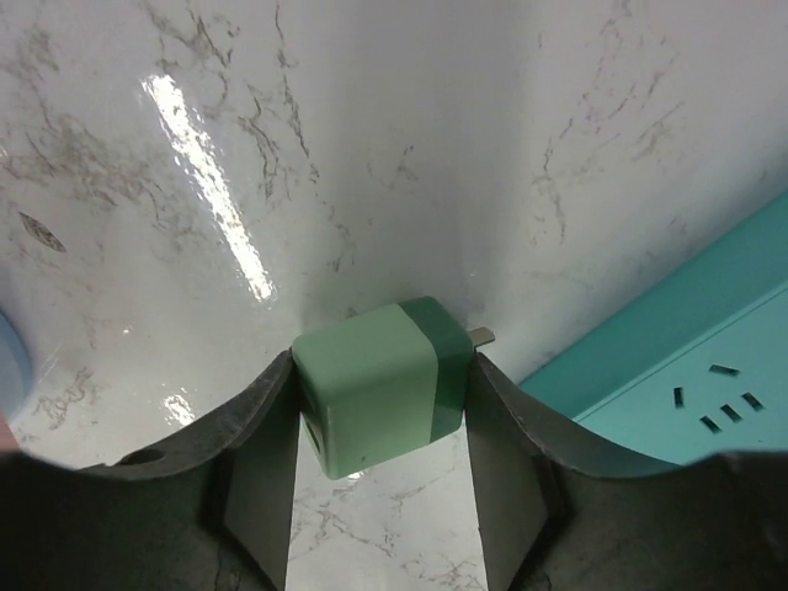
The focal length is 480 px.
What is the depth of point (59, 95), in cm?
11.4
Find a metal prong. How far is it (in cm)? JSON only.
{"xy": [485, 337], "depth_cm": 15.1}
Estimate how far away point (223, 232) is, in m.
0.14
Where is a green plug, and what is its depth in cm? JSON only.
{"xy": [384, 372], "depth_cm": 12.2}
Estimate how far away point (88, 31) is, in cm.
10.6
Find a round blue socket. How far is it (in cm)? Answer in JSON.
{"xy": [20, 363], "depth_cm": 15.8}
